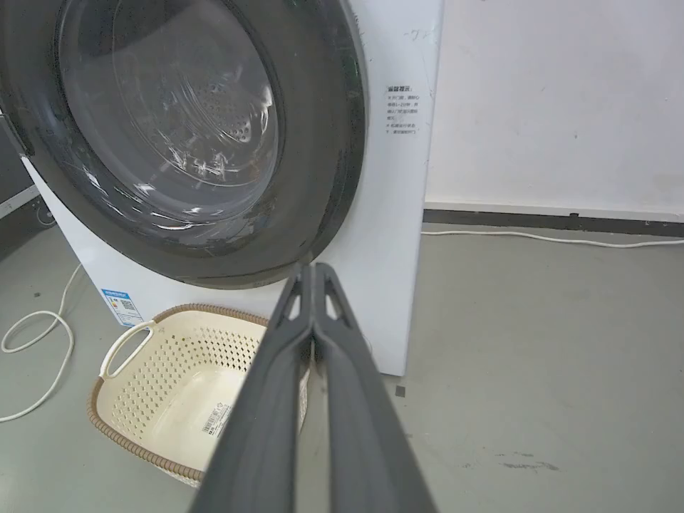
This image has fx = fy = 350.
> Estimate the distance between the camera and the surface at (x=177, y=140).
About 18.3 in.
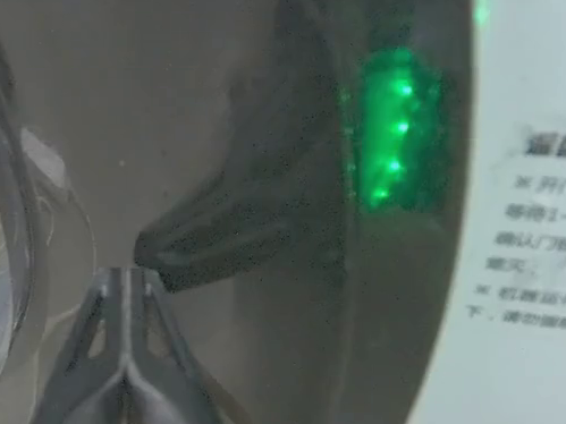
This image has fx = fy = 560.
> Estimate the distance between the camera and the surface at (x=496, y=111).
About 4.6 in.
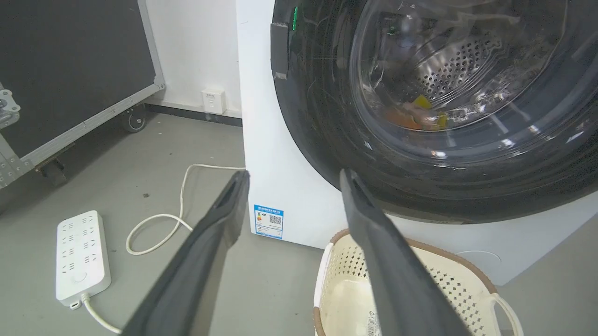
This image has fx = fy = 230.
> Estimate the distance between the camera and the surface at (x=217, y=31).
About 33.0 in.
